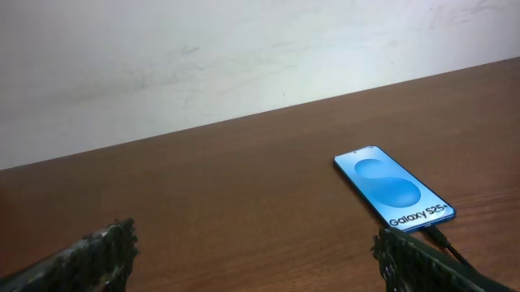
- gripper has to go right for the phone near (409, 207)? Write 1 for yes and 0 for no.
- 1
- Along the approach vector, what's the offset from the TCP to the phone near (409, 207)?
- Around 0.171 meters.
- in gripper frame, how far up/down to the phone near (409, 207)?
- Down by 0.124 meters.
